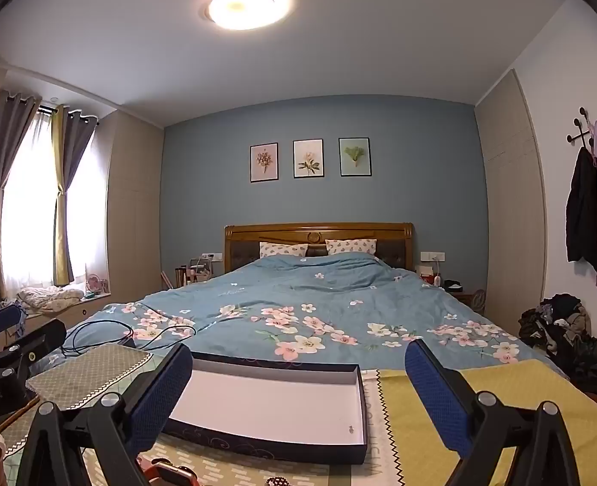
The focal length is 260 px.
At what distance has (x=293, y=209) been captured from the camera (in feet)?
8.38

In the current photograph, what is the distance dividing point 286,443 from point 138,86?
277.0 centimetres

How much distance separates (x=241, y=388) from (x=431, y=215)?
2425 millimetres

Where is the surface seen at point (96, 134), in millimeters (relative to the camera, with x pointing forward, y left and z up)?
(2090, 2199, 1280)

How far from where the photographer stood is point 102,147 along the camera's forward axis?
2.07 m

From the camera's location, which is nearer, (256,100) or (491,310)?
(491,310)

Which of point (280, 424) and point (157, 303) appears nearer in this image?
point (280, 424)

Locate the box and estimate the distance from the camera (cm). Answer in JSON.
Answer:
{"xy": [278, 403], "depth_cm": 31.9}

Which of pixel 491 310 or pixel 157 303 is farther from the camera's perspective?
pixel 491 310

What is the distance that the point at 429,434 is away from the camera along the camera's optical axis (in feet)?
0.73

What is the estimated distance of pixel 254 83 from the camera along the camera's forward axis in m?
2.20

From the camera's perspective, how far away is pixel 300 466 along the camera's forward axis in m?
0.20

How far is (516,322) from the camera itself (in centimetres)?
154.6

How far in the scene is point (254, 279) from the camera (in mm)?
1788

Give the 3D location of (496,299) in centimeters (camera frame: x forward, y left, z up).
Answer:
(194.6, -189.2, -48.1)

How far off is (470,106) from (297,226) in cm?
237.8

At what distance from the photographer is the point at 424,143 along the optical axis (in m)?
2.29

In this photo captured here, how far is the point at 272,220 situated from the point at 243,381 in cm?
226.5
